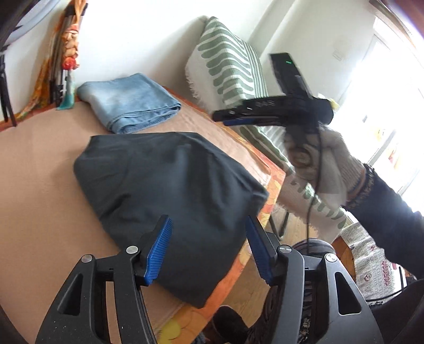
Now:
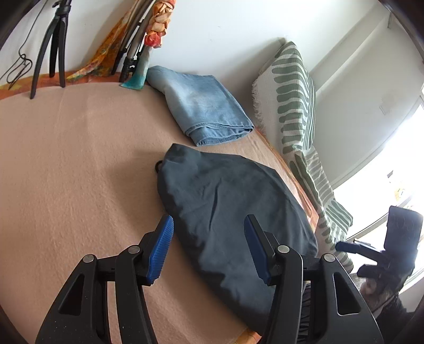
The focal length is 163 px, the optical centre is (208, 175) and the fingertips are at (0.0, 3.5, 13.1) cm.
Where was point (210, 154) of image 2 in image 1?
[124, 136]
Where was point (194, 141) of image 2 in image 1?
[115, 133]
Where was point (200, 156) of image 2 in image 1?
[113, 141]
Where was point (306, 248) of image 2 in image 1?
[246, 200]
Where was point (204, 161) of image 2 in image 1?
[117, 144]
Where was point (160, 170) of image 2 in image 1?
[76, 161]
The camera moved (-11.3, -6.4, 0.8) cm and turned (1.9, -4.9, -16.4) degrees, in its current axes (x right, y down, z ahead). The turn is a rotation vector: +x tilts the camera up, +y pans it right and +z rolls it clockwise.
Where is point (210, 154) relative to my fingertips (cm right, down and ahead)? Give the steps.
In image 1: (124, 136)
Lens distortion: too large to triangulate
Depth ≈ 27.7 cm
Right of the camera = (x − centre x) × depth ÷ focal length = (210 − 208) × 27.7 ÷ 163 = 0.3 cm
Down from the camera = (y − centre y) × depth ÷ focal length = (154 − 175) × 27.7 ÷ 163 = -3.6 cm
Offset = (right, down, depth) − fingertips = (0.3, -3.6, 27.7) − (0.0, 3.5, 13.1) = (0.3, -7.1, 14.6) cm
Between the fingers? no
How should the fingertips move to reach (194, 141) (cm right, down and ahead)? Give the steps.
In image 1: (115, 133)
Lens distortion: too large to triangulate
Depth ≈ 30.1 cm
Right of the camera = (x − centre x) × depth ÷ focal length = (194 − 208) × 30.1 ÷ 163 = -2.6 cm
Down from the camera = (y − centre y) × depth ÷ focal length = (141 − 175) × 30.1 ÷ 163 = -6.3 cm
Offset = (right, down, depth) − fingertips = (-2.6, -6.3, 30.1) − (0.0, 3.5, 13.1) = (-2.6, -9.8, 17.0) cm
Between the fingers? no
